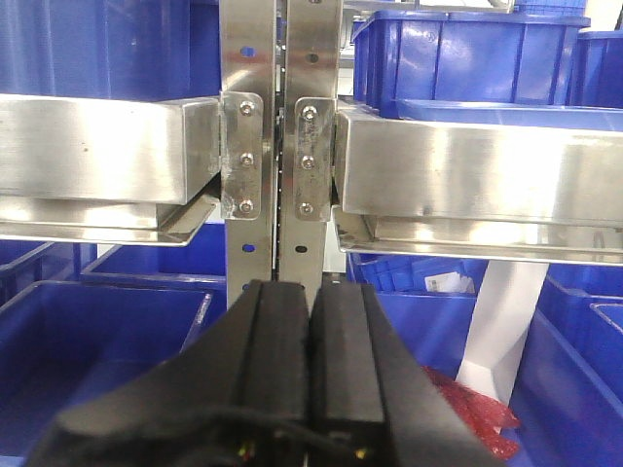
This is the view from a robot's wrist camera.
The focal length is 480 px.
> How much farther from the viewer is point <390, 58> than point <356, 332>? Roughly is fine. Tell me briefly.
Just about 0.70 meters.
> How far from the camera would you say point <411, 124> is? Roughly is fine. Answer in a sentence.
It's about 0.32 meters away.
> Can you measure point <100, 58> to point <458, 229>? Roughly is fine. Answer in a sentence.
My estimate is 0.36 meters.
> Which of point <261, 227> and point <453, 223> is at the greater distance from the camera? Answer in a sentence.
Point <261, 227> is the farther one.
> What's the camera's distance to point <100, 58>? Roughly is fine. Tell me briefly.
About 0.45 meters from the camera.
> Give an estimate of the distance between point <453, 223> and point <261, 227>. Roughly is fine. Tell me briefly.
About 0.21 meters.
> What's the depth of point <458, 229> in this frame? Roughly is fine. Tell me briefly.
Somewhere near 0.35 meters.
